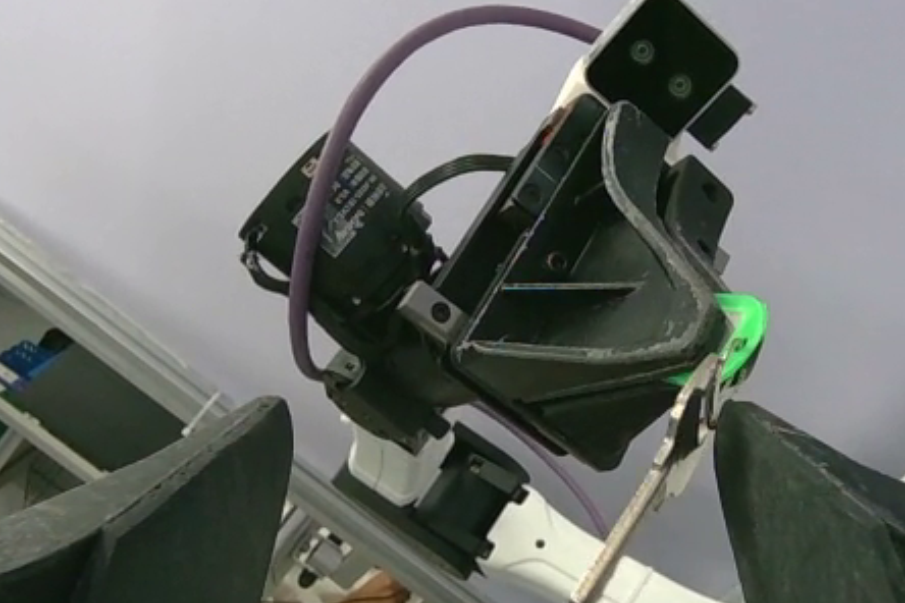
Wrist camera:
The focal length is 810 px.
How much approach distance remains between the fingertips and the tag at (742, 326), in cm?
1.6 cm.
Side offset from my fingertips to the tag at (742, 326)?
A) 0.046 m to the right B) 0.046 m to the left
A
